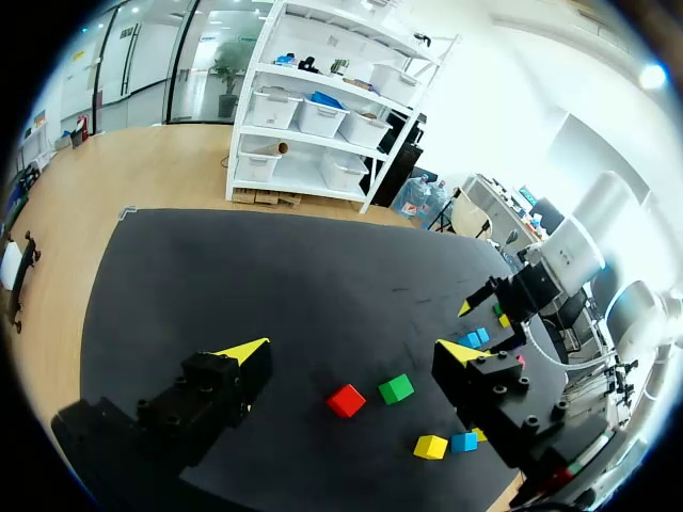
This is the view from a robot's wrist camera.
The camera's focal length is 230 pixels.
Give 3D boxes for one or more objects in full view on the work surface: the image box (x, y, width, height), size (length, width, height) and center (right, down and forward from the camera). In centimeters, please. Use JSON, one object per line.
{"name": "green cube", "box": [379, 374, 35, 30], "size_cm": [3.5, 3.0, 2.9], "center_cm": [6.7, 17.8, 25.2]}

